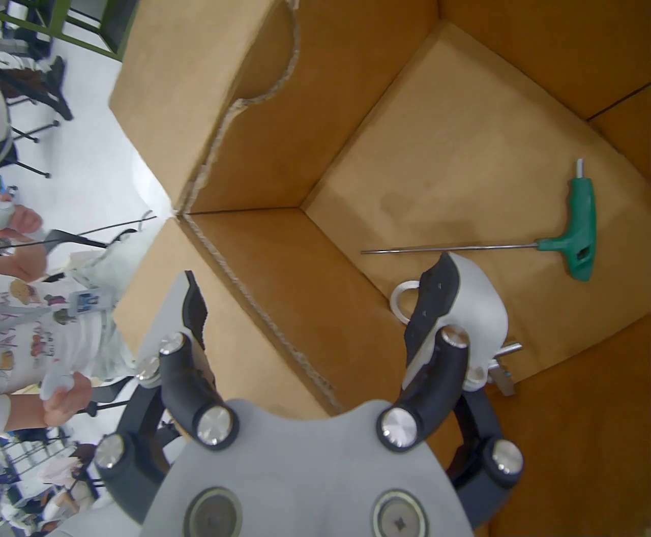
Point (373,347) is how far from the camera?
19.3 cm

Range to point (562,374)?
18.3 cm

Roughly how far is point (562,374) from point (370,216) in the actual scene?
22.1 cm

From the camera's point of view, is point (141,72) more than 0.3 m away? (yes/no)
no

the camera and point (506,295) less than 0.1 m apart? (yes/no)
no

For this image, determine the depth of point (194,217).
17.3 cm

